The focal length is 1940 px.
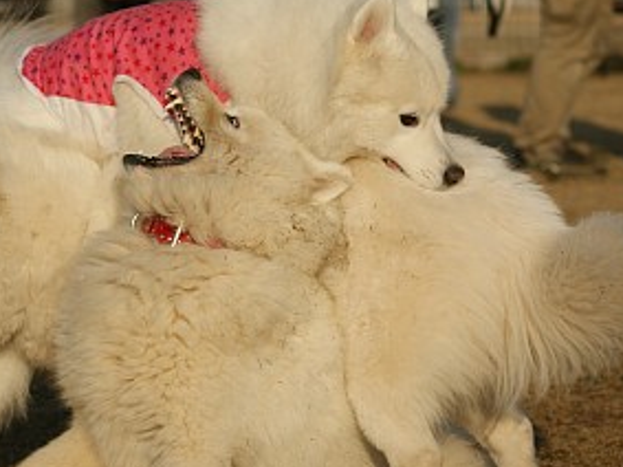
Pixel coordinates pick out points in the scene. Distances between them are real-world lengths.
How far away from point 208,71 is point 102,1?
37.9ft

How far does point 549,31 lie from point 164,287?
6.65m

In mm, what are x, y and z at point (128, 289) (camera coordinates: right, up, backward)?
(-432, -133, -4573)

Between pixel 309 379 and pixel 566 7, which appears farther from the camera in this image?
pixel 566 7

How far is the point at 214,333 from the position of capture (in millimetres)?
4509

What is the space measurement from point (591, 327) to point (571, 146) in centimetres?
700

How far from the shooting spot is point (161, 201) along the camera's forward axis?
184 inches

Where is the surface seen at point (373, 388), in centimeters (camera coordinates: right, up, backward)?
(15, -38, -477)

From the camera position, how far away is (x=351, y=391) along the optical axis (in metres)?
4.78

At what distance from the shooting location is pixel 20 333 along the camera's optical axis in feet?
16.5

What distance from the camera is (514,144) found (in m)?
11.8

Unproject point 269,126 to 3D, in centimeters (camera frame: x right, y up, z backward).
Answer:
(-10, 26, -476)

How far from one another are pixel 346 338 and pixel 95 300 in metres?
0.64

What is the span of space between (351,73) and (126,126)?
2.03 feet

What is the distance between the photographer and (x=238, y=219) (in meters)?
4.65

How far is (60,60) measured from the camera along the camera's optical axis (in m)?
5.25

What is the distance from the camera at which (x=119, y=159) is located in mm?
4969

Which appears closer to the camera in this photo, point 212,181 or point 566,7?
point 212,181

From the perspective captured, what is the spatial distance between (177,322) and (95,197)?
1.95 feet

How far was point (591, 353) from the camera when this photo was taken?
4961mm
